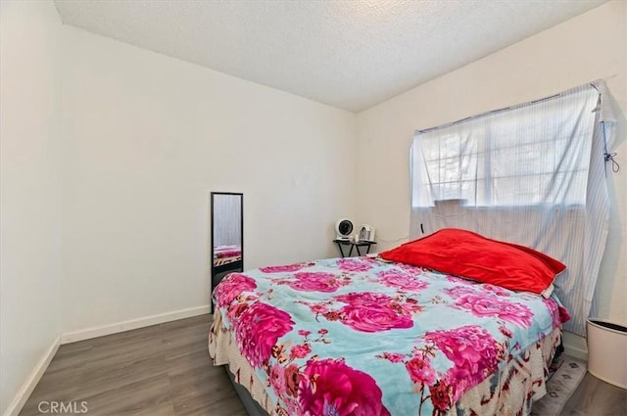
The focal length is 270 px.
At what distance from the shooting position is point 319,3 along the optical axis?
6.66 ft

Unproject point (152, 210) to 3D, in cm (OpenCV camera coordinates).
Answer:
(-161, 3, 269)

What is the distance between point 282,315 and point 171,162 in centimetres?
222

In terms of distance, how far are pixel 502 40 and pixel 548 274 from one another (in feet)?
6.77

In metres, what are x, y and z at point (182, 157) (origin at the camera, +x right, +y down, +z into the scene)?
(-1.38, -0.54, 2.85)

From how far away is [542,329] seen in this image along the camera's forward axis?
1.50 metres

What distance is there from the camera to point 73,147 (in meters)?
2.34

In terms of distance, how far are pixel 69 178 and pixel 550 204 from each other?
407 centimetres

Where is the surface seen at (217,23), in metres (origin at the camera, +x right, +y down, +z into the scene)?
(-0.82, -1.56, 2.28)

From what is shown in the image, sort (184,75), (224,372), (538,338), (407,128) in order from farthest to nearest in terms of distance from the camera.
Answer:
(407,128)
(184,75)
(224,372)
(538,338)

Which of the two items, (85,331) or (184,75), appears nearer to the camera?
(85,331)

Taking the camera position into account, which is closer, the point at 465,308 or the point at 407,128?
the point at 465,308

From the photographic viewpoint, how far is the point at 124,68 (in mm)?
2568

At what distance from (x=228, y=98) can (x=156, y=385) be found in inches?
110

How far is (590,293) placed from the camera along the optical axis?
6.57 feet

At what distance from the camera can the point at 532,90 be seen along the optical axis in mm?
2389

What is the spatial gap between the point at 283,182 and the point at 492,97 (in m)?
2.46

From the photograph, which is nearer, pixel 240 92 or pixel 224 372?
pixel 224 372

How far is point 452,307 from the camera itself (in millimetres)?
1467

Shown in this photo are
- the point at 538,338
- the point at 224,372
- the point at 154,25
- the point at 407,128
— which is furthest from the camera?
the point at 407,128

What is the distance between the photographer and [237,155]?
10.5ft

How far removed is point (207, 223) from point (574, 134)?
3.42 metres

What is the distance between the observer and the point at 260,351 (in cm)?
114
